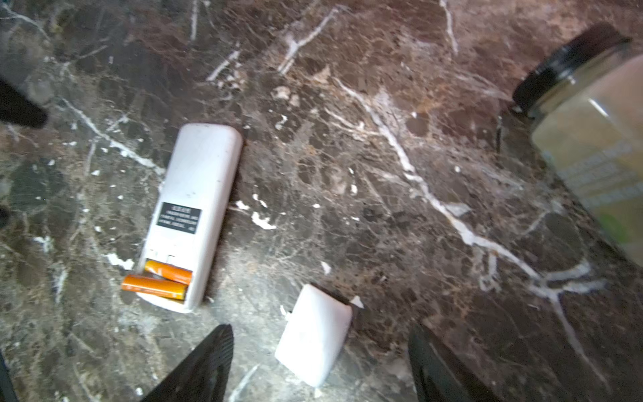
Q1. Suppose two grippers wait at opposite side edges of the image. Which one, left or right, has the longer reach to the black lid? Return JSON.
A1. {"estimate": "left"}

Q2. If the right side of the image is trimmed away right up to the gripper, is the black lid removed? Return JSON.
A2. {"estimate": "yes"}

